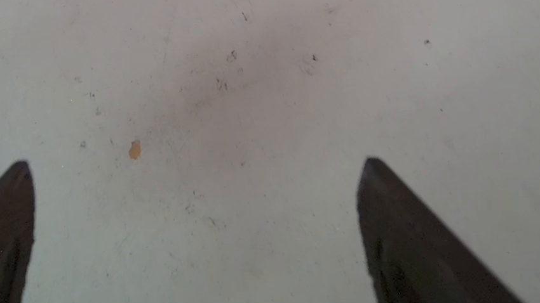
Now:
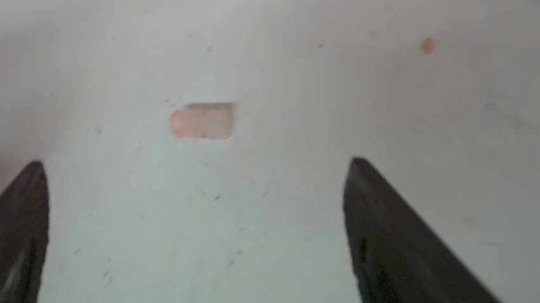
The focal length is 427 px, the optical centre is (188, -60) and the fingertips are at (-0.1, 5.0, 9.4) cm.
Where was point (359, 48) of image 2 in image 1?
[72, 163]
